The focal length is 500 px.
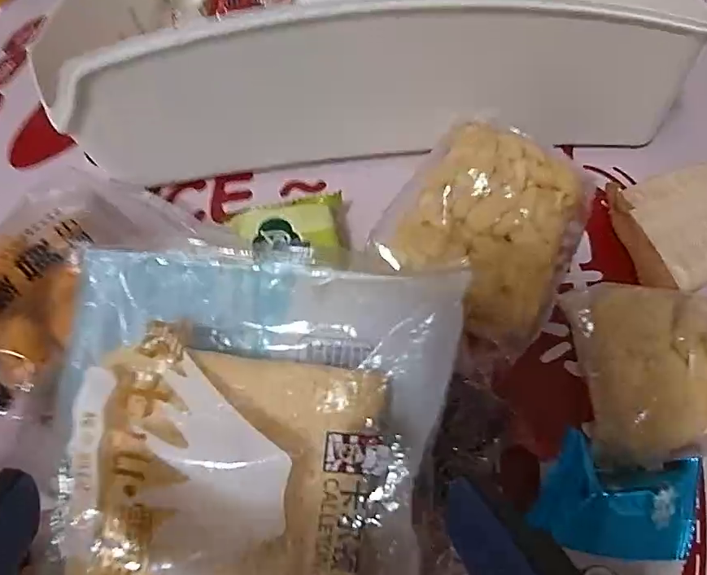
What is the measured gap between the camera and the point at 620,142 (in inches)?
8.99

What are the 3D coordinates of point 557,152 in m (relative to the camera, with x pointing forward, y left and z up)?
(0.231, -0.105, 0.068)

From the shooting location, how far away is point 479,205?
177 millimetres

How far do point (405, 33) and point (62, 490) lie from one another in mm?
194

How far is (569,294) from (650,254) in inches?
1.92

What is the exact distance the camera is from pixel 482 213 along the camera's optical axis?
0.176 metres

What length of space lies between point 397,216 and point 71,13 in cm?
19.6

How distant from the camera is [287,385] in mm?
135

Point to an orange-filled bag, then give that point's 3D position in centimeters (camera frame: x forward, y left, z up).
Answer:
(21, 291), at (15.5, 12.2, 0.1)

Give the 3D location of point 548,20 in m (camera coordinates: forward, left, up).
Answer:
(0.161, -0.080, 0.101)

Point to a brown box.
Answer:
[696,234]

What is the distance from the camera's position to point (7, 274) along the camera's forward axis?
6.22 inches

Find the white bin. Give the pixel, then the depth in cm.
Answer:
[322,95], 19.1 cm

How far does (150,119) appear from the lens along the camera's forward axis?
0.187 meters

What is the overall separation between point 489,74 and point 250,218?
4.57 inches

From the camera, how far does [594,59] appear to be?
17.8 cm

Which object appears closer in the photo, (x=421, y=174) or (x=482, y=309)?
(x=482, y=309)

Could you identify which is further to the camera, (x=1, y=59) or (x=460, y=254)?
(x=1, y=59)

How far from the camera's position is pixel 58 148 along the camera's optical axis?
260mm

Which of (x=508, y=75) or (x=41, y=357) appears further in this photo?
(x=508, y=75)

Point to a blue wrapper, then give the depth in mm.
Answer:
(615, 502), 124 mm
